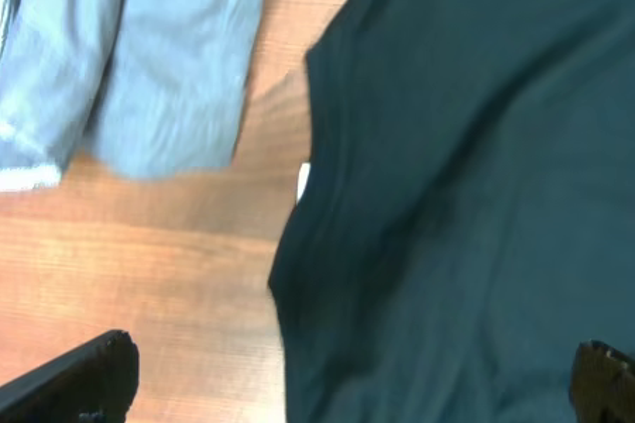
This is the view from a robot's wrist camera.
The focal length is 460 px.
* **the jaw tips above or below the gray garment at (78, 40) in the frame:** Below
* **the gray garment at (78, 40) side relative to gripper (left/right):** Left
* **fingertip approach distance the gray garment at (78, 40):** 6 inches
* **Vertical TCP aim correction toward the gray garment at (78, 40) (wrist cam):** Up
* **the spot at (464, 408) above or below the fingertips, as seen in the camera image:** Below
